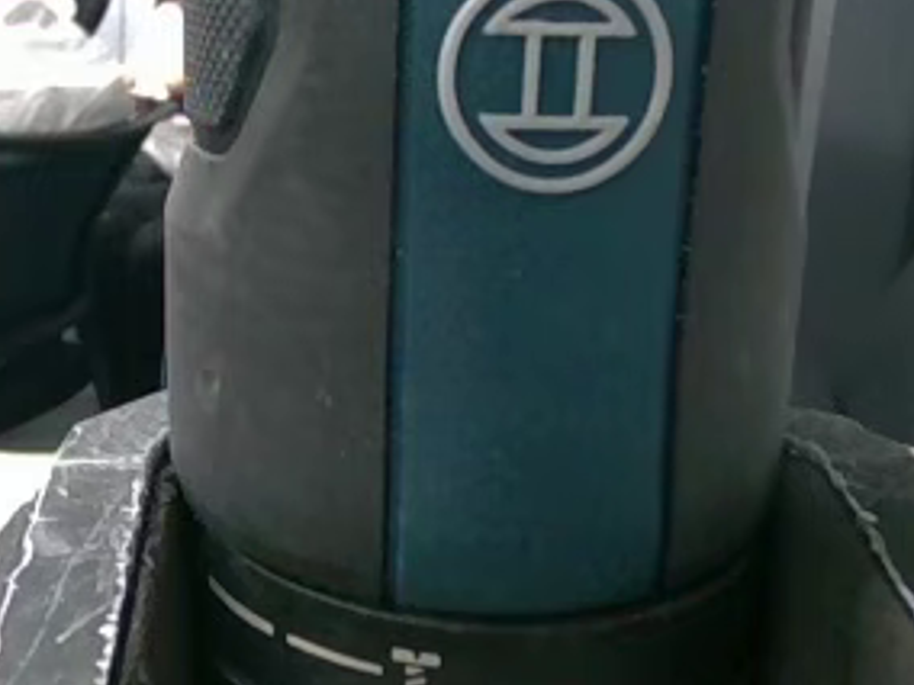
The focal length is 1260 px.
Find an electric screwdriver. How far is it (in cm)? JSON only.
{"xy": [484, 229], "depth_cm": 6.4}
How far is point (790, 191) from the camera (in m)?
0.07
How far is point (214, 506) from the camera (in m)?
0.07
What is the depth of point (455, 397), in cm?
6.6
